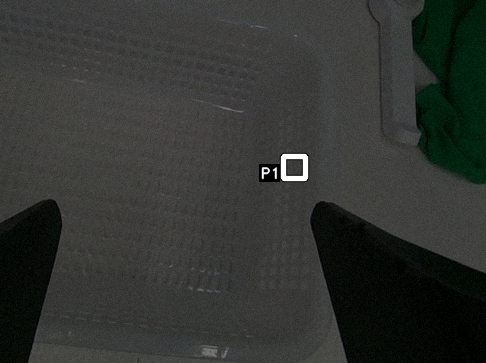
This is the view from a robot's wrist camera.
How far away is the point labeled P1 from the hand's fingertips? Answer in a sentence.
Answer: The fingertips are 9.0 in from the point labeled P1.
